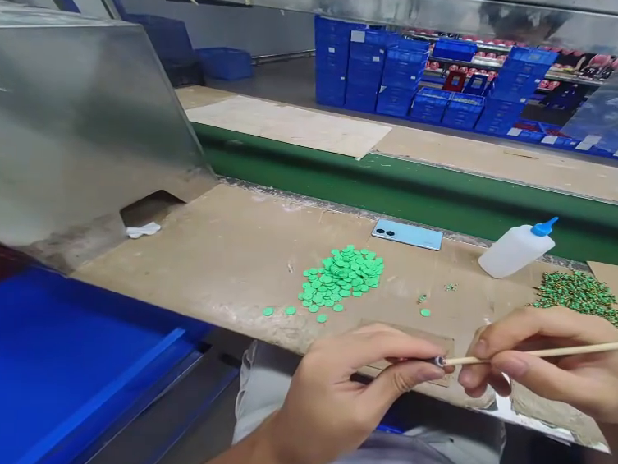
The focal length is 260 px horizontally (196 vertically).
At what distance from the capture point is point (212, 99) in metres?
1.354

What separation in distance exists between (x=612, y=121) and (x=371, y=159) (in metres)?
0.621

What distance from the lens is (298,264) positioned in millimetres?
546

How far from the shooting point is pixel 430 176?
777 mm

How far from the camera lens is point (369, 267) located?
508 mm

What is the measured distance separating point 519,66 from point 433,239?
118.39 inches

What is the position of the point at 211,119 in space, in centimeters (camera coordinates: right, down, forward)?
(-36.5, -58.3, 111.7)

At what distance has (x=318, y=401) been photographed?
15.1cm

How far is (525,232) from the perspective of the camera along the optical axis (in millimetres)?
380

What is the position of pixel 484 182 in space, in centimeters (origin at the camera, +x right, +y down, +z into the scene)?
(57.2, -21.6, 74.3)

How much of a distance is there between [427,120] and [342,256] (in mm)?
3361

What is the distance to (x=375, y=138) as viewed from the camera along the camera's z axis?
1.028m

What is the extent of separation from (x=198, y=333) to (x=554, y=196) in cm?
112.8

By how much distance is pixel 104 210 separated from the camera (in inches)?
22.61

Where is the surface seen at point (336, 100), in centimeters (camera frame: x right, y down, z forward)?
(34.4, -207.2, 308.6)

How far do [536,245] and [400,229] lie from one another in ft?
0.907

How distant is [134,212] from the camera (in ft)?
2.333
